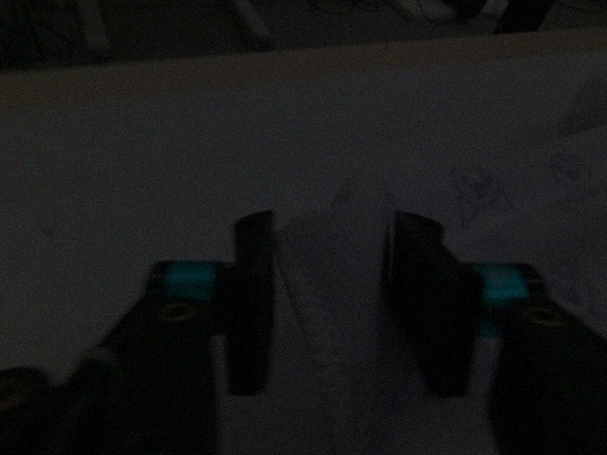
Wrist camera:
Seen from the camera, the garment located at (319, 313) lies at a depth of 8.6cm.
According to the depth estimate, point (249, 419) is 14.2cm from the camera.
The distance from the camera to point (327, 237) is 9.3cm.
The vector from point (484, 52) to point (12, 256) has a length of 40.1cm.
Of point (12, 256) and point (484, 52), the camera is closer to point (12, 256).
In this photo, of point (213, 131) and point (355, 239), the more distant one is point (213, 131).
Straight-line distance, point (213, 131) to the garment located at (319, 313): 17.7cm.
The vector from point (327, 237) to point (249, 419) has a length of 8.5cm.
